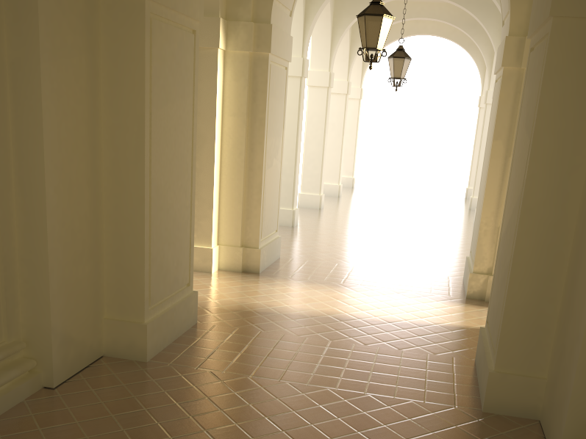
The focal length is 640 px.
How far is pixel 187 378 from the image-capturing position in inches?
252

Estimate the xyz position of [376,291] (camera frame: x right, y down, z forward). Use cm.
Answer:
(135, 118, 1041)

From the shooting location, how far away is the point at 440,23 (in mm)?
25933

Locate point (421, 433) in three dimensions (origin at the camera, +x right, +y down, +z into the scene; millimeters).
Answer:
(1145, 1897, 5509)

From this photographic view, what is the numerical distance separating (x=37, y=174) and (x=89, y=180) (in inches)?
29.2

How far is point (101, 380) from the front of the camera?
6.22m

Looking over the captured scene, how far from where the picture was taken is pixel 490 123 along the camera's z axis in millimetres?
10926

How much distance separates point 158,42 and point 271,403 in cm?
369

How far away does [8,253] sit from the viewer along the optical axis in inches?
224

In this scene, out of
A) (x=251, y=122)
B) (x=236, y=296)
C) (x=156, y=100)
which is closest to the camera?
(x=156, y=100)

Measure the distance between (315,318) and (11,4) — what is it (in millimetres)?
5140

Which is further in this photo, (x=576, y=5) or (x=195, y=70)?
(x=195, y=70)

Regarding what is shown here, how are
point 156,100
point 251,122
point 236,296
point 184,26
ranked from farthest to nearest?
point 251,122 > point 236,296 > point 184,26 > point 156,100

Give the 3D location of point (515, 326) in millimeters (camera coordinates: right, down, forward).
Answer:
(2091, 998, 5922)

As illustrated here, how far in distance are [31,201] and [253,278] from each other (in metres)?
5.38

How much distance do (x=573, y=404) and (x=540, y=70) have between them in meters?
2.90

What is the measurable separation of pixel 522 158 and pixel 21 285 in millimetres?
4799

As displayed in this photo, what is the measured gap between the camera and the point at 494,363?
607cm

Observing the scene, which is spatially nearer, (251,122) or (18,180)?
(18,180)

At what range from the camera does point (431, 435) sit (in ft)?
18.0

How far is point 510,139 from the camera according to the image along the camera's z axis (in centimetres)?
1000

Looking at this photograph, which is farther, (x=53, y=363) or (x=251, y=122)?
(x=251, y=122)

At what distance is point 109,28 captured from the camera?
6411mm
